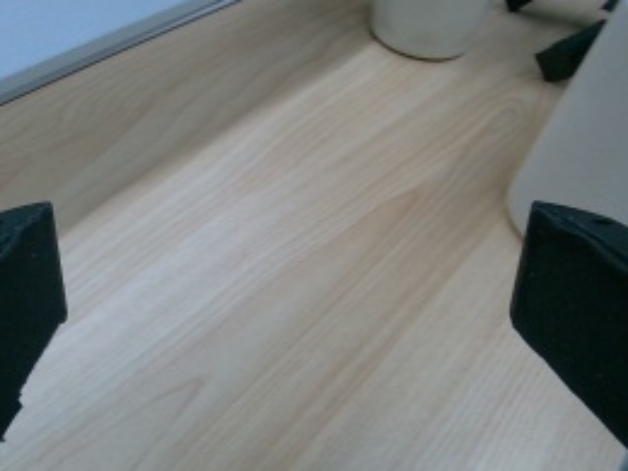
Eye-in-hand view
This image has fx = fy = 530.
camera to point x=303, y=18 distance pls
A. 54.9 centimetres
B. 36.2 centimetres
B
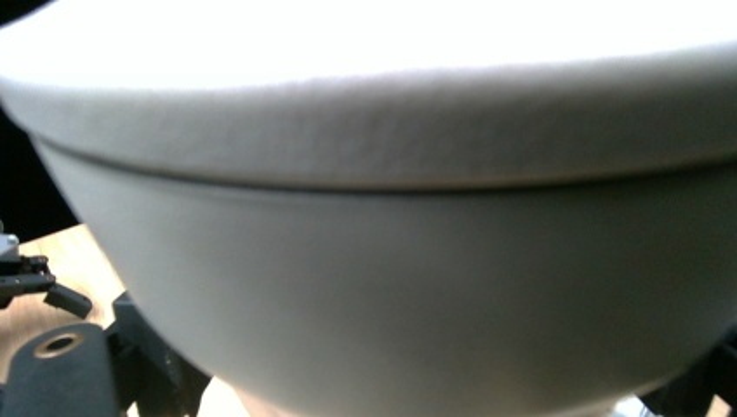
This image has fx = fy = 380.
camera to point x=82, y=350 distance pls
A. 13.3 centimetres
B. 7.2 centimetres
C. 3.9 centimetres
B
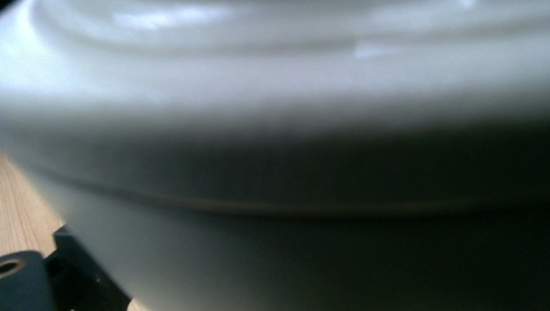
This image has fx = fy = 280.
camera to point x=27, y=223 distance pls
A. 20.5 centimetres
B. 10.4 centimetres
A
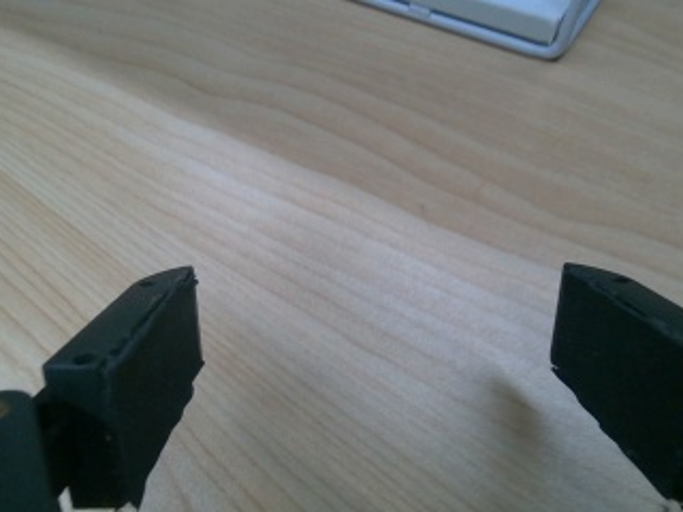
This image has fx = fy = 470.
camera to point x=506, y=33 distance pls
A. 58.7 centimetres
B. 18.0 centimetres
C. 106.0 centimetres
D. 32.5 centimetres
B
